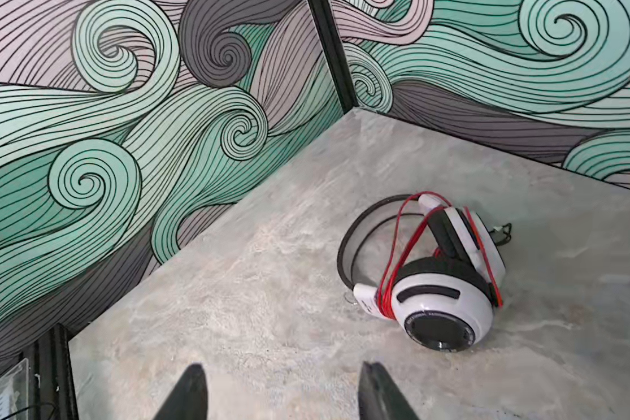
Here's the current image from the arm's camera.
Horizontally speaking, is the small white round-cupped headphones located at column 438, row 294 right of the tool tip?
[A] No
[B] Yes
B
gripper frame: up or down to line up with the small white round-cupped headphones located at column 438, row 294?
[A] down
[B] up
A
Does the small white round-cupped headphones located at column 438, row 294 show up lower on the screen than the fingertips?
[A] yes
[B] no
B
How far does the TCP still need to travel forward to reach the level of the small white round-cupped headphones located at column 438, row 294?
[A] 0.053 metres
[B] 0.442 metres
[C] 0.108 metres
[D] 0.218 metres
D
